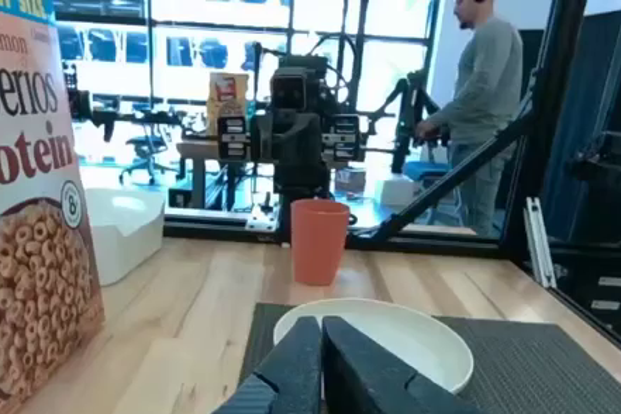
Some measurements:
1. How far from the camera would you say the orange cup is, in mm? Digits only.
564
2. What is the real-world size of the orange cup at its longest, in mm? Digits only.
114
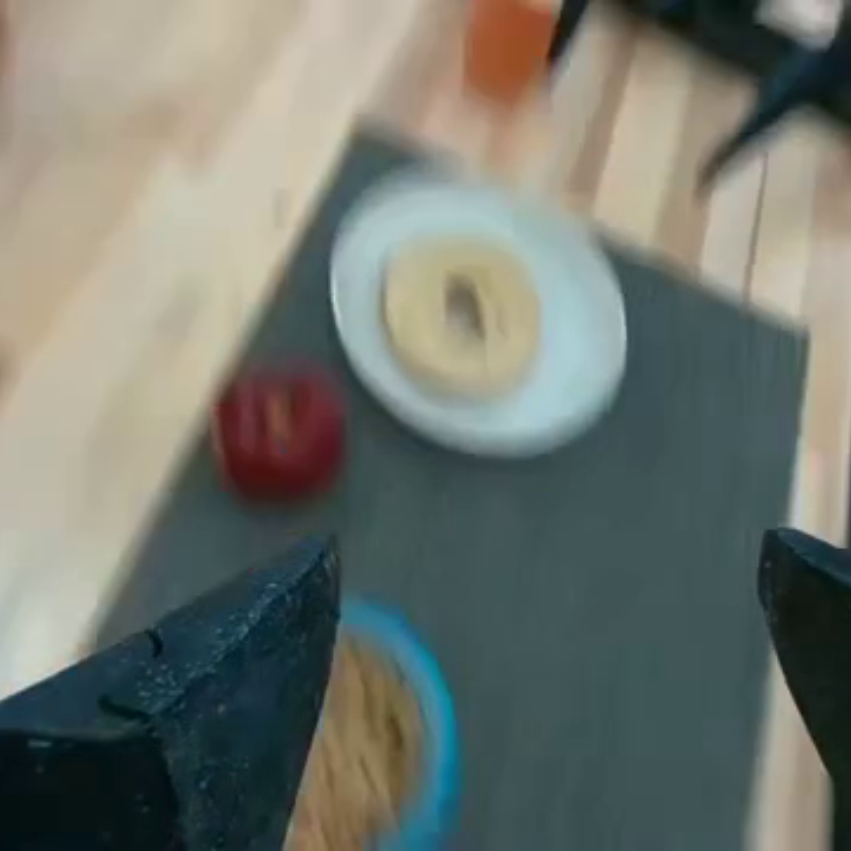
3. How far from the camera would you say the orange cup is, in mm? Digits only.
520
